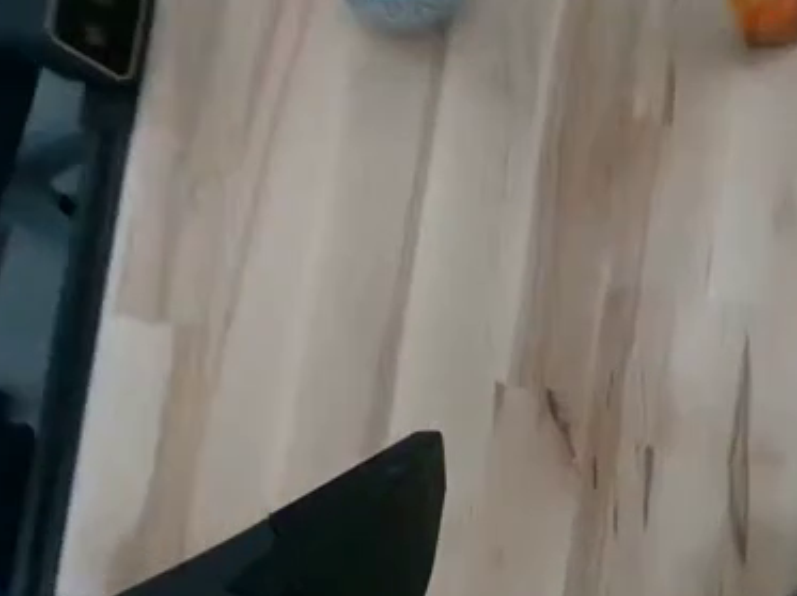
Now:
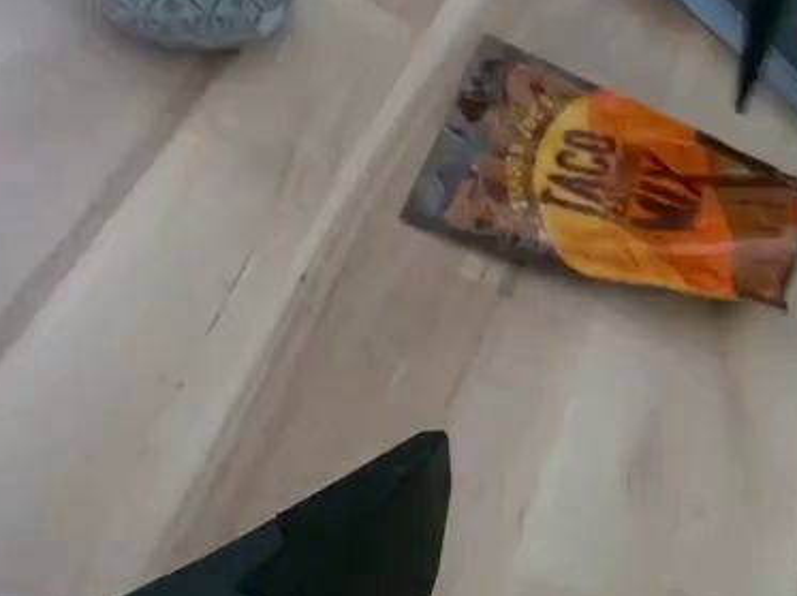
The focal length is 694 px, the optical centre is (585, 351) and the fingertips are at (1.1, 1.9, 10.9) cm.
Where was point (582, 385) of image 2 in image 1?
[733, 167]
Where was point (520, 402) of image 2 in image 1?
[693, 191]
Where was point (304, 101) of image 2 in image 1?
[502, 29]
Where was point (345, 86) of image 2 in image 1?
[523, 7]
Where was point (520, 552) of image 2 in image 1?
[711, 290]
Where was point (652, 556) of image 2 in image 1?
out of view
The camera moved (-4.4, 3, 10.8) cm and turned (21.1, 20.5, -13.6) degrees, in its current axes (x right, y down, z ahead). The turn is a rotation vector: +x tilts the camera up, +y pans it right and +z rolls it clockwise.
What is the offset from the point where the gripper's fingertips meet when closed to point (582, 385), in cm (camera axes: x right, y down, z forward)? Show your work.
Match in image 1: (733, 167)
Lens distortion: small
Corrected for the turn = (733, 167) rotated by (-21.1, -20.5, 13.6) degrees = (488, 437)
Disparity in x = 488 - 582 = -94 px
Pixels from centre = 488 - 585 = -97 px
Depth = (focal length · move right - pixels from centre · move ahead) / disparity = (694 · (-4.4) - (-97) · 10.8) / (-94) = (-3053.6 - (-1047.6)) / (-94) = -2006 / (-94) = 21.3 cm
Right of the camera = (x - centre x) · depth / focal length = (582 - 585) · 21.3 / 694 = -0.1 cm
Down from the camera = (y - centre y) · depth / focal length = (385 - 351) · 21.3 / 694 = 1.0 cm
Offset = (right, down, depth) - fingertips = (-0.1, 1.0, 21.3) - (1.1, 1.9, 10.9) = (-1.2, -0.9, 10.4) cm
Is that point where the fingertips would close? no
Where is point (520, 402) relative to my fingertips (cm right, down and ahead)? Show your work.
Match in image 1: (693, 191)
Lens distortion: small
Corrected for the turn = (693, 191) rotated by (-21.1, -20.5, 13.6) degrees = (445, 450)
Disparity in x = 445 - 520 = -75 px
Pixels from centre = 445 - 585 = -140 px
Depth = (focal length · move right - pixels from centre · move ahead) / disparity = (694 · (-4.4) - (-140) · 10.8) / (-75) = (-3053.6 - (-1512)) / (-75) = -1541.6 / (-75) = 20.6 cm
Right of the camera = (x - centre x) · depth / focal length = (520 - 585) · 20.6 / 694 = -1.9 cm
Down from the camera = (y - centre y) · depth / focal length = (402 - 351) · 20.6 / 694 = 1.5 cm
Offset = (right, down, depth) - fingertips = (-1.9, 1.5, 20.6) - (1.1, 1.9, 10.9) = (-3.0, -0.4, 9.7) cm
Is that point where the fingertips would close? no
